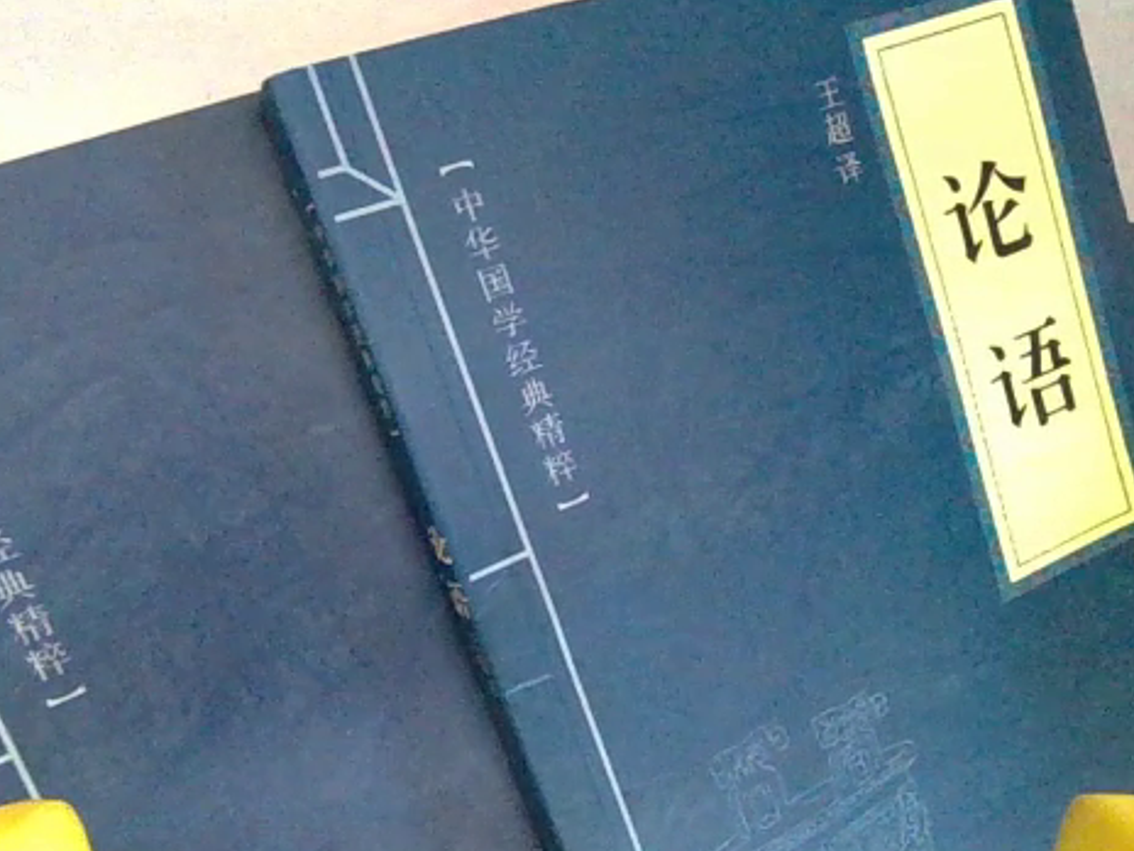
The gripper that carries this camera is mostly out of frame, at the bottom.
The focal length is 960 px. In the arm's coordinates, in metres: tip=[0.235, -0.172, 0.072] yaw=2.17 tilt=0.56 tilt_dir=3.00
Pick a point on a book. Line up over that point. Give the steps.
Book: pixel (751, 319)
Spot straight below the gripper: (439, 720)
Offset right in the image ≈ 0.045 m
Offset up in the image ≈ 0.057 m
Image right, in the arm's axes = (cos(yaw), sin(yaw)) = (cos(2.17), sin(2.17)) = (-0.564, 0.826)
Image up, in the arm's axes = (-sin(yaw), cos(yaw)) = (-0.826, -0.564)
Move = offset right × image right + offset up × image up = 0.045 × (-0.564, 0.826) + 0.057 × (-0.826, -0.564) = (-0.072, 0.005) m
Target = tip + move = (0.235, -0.172) + (-0.072, 0.005) = (0.163, -0.167) m
Length of the move = √((-0.072)² + 0.005²) = 0.072 m
Lined up before the move (within 0.02 m)? 0.072 ≥ 0.02, so no
